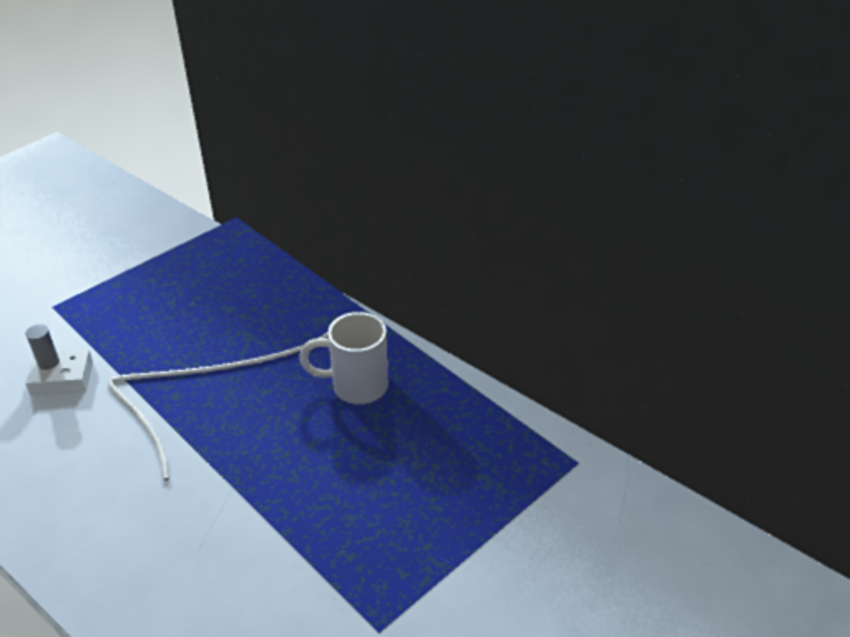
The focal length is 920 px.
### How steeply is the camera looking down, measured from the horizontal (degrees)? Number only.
41

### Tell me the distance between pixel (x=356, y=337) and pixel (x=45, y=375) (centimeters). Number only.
37.9

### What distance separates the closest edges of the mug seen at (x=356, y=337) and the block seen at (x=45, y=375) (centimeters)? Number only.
26.7

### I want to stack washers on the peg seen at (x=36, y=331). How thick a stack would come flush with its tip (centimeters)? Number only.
5.2

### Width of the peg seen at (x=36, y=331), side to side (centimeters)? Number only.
2.6

